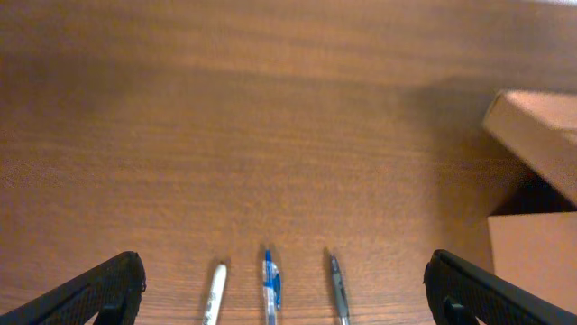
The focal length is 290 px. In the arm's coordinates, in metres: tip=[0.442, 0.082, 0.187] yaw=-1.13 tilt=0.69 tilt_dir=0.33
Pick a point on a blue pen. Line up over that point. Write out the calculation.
Blue pen: pixel (271, 275)
Going straight down, the gripper lands at: (269, 244)
Error right in the image ≈ 0.003 m
Error up in the image ≈ -0.028 m
Image right, in the arm's axes = (cos(yaw), sin(yaw)) = (cos(-1.13), sin(-1.13)) = (0.427, -0.904)
Image up, in the arm's axes = (-sin(yaw), cos(yaw)) = (0.904, 0.427)
Move = error right * image right + error up * image up = 0.003 * (0.427, -0.904) + (-0.028) * (0.904, 0.427) = (-0.024, -0.015) m
Target = tip + move = (0.442, 0.082) + (-0.024, -0.015) = (0.418, 0.067) m
Length of the move = sqrt((-0.024)^2 + (-0.015)^2) = 0.028 m
Lined up already (within 0.02 m)? 0.028 >= 0.02, so no
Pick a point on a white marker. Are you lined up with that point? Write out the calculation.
White marker: pixel (215, 296)
Going straight down, the gripper lands at: (269, 244)
Error right in the image ≈ -0.048 m
Error up in the image ≈ -0.046 m
Image right, in the arm's axes = (cos(yaw), sin(yaw)) = (cos(-1.13), sin(-1.13)) = (0.427, -0.904)
Image up, in the arm's axes = (-sin(yaw), cos(yaw)) = (0.904, 0.427)
Move = error right * image right + error up * image up = -0.048 * (0.427, -0.904) + (-0.046) * (0.904, 0.427) = (-0.062, 0.024) m
Target = tip + move = (0.442, 0.082) + (-0.062, 0.024) = (0.380, 0.106) m
Length of the move = sqrt((-0.062)^2 + 0.024^2) = 0.066 m
Lined up (within 0.02 m)? 0.066 >= 0.02, so no
